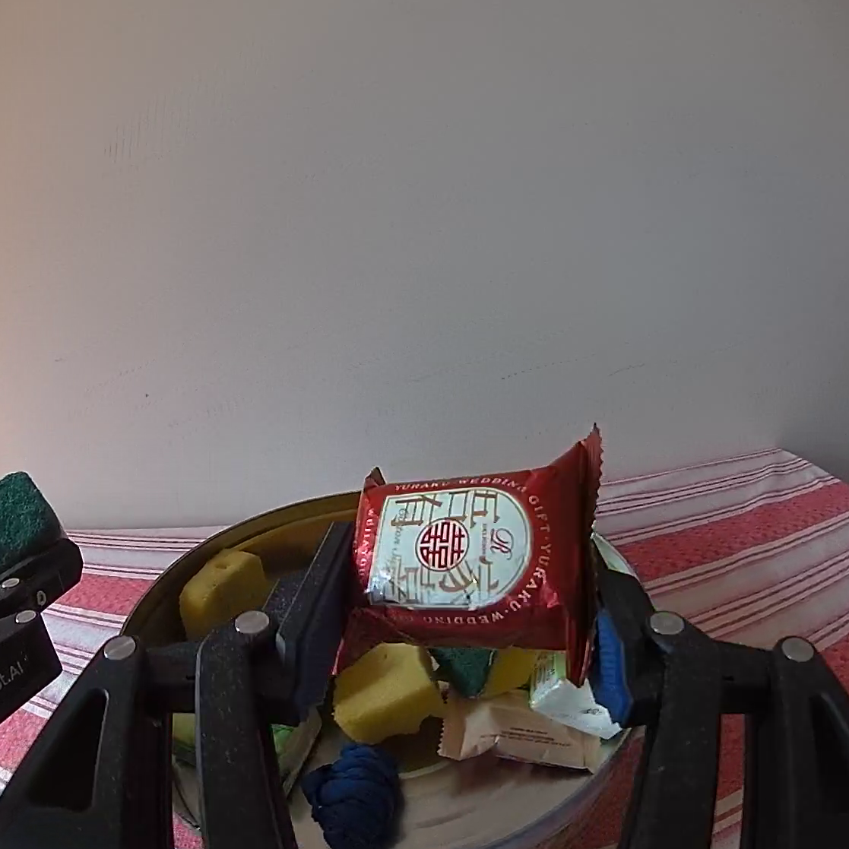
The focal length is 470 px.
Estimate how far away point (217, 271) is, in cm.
35.7
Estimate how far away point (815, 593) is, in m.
0.237
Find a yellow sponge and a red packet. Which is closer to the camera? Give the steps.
Yellow sponge: pixel (232, 585), depth ~ 19.4 cm
Red packet: pixel (460, 561), depth ~ 9.3 cm
Comparison: 9.3 < 19.4
Closer to the camera: red packet
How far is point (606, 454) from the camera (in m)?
0.457
